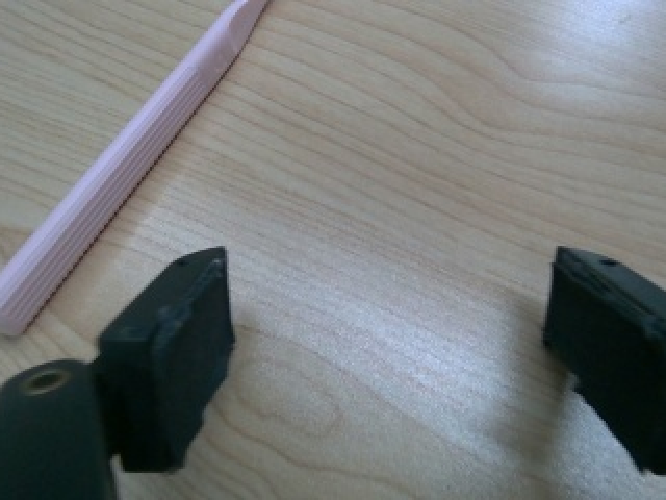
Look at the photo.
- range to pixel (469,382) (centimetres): 10.0
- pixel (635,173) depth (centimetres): 12.4
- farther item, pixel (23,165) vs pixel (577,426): pixel (23,165)
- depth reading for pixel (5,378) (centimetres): 10.4
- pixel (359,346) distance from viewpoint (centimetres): 10.5
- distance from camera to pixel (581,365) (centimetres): 7.8
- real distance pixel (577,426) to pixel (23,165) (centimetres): 16.0
